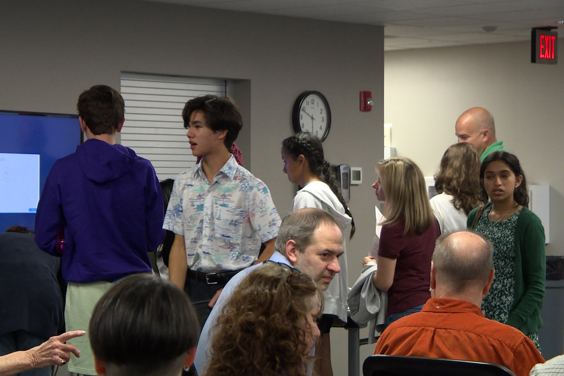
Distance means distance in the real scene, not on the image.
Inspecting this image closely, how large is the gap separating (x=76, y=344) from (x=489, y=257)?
76.0 inches

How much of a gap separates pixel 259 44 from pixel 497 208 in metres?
5.34

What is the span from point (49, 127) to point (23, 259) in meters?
2.44

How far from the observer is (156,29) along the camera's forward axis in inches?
429

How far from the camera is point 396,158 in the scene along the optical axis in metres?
7.39

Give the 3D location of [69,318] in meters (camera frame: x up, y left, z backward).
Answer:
(-0.55, 0.90, -5.76)

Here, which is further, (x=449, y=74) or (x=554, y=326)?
(x=449, y=74)

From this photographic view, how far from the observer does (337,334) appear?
12964 millimetres

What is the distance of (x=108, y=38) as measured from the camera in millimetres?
10485

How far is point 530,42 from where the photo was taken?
50.7 feet

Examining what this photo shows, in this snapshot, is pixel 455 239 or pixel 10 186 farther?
pixel 10 186

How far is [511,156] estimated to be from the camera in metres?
7.02

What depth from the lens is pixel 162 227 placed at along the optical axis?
6209mm

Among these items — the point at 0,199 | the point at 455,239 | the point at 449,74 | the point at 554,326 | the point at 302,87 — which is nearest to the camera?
the point at 455,239

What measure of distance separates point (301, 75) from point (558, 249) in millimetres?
4332

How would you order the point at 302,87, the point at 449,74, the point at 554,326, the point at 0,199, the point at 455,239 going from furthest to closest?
the point at 449,74 → the point at 302,87 → the point at 554,326 → the point at 0,199 → the point at 455,239

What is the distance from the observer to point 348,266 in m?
13.0

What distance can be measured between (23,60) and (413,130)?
8213 millimetres

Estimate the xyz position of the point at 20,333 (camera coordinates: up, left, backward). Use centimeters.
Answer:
(-78, 140, -728)

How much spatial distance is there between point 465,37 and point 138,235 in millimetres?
9585

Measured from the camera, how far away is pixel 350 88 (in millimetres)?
13084

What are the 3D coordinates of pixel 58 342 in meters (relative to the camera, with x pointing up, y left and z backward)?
(-0.47, 0.68, -4.11)

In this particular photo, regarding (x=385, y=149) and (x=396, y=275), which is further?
(x=385, y=149)
